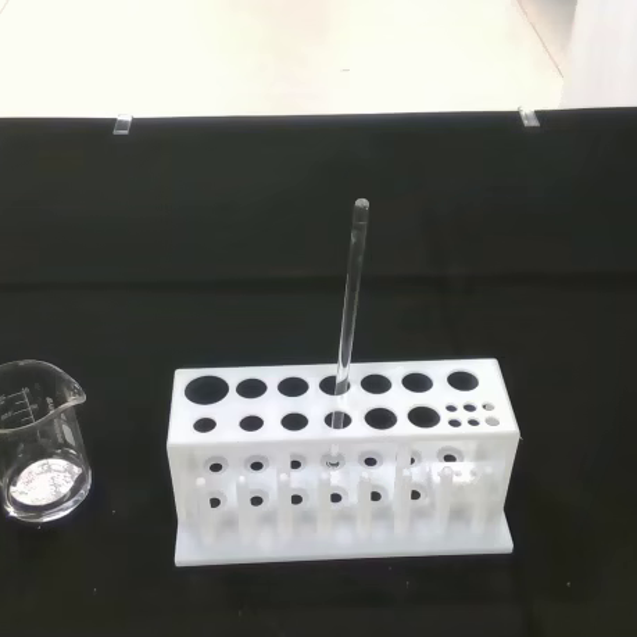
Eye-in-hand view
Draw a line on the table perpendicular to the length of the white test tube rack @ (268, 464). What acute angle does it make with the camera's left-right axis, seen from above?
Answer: 87 deg
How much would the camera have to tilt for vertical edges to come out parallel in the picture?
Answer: 40 deg
